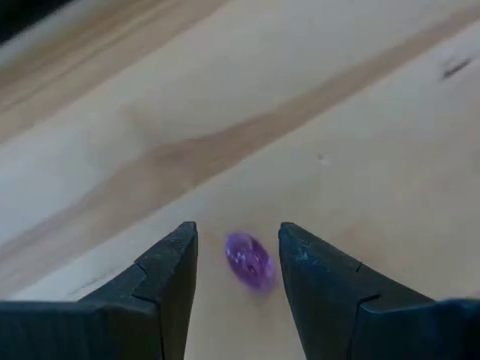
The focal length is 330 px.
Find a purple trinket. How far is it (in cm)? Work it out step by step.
Pixel: (247, 262)
Endpoints: (226, 237), (273, 285)
Span in pixels = √((273 - 226)² + (285 - 237)²) = 67 px
Real span ≈ 2.5 cm
Depth = focal length · real span / span in pixels = 330 · 2.5 / 67 = 12.3 cm
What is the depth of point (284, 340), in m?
0.122
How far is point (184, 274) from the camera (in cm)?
7.9
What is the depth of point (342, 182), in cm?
12.3
